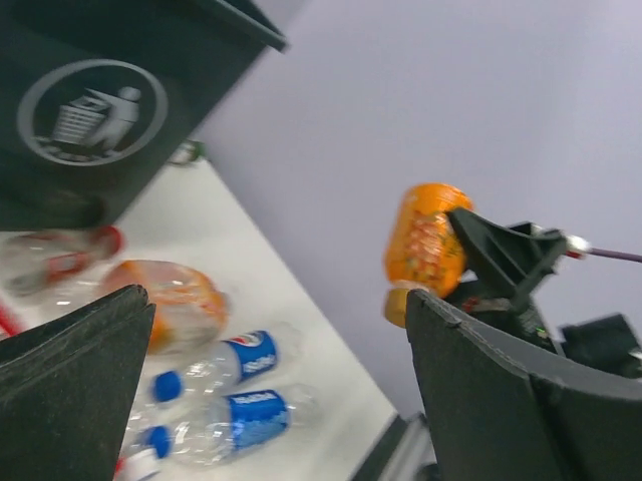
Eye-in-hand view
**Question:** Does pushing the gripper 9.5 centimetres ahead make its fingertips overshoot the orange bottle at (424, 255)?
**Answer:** no

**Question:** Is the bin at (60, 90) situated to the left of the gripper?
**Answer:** yes

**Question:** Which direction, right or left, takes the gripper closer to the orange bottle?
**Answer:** right

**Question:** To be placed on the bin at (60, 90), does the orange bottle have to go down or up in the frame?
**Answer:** up

